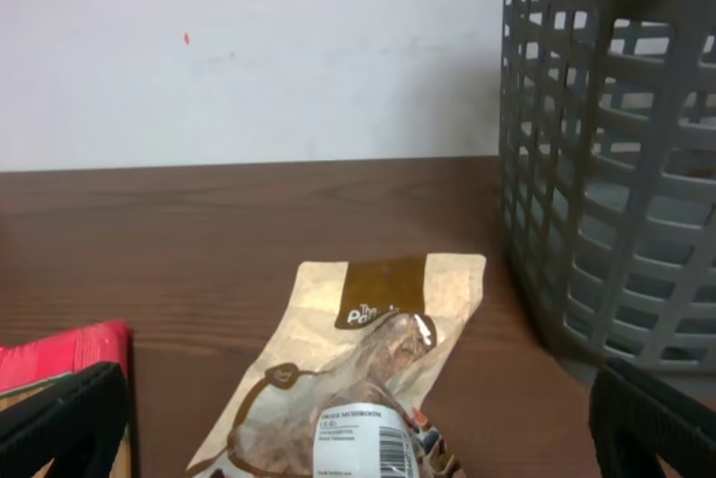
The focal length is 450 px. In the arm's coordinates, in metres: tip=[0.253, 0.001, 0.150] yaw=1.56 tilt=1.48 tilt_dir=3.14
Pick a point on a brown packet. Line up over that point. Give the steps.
Brown packet: pixel (348, 366)
Going straight down, the gripper lands: below the image
Error right in the image ~ 0.001 m
Error up in the image ~ 0.134 m
Image right, in the arm's axes = (cos(yaw), sin(yaw)) = (cos(1.56), sin(1.56)) = (0.011, 1.000)
Image up, in the arm's axes = (-sin(yaw), cos(yaw)) = (-1.000, 0.011)
Move = error right * image right + error up * image up = 0.001 * (0.011, 1.000) + 0.134 * (-1.000, 0.011) = (-0.134, 0.002) m
New position = tip + move = (0.253, 0.001) + (-0.134, 0.002) = (0.119, 0.003) m
Length of the move = sqrt((-0.134)**2 + 0.002**2) = 0.134 m
Lined up before moving (within 0.02 m)? 0.134 >= 0.02, so no
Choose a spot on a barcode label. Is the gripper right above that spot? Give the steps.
Barcode label: pixel (393, 445)
Going straight down, the gripper lands: below the image
Error right in the image ~ 0.021 m
Error up in the image ~ 0.060 m
Image right, in the arm's axes = (cos(yaw), sin(yaw)) = (cos(1.56), sin(1.56)) = (0.011, 1.000)
Image up, in the arm's axes = (-sin(yaw), cos(yaw)) = (-1.000, 0.011)
Move = error right * image right + error up * image up = 0.021 * (0.011, 1.000) + 0.060 * (-1.000, 0.011) = (-0.060, 0.022) m
New position = tip + move = (0.253, 0.001) + (-0.060, 0.022) = (0.193, 0.023) m
Length of the move = sqrt((-0.060)**2 + 0.022**2) = 0.064 m
Lined up (within 0.02 m)? 0.064 >= 0.02, so no
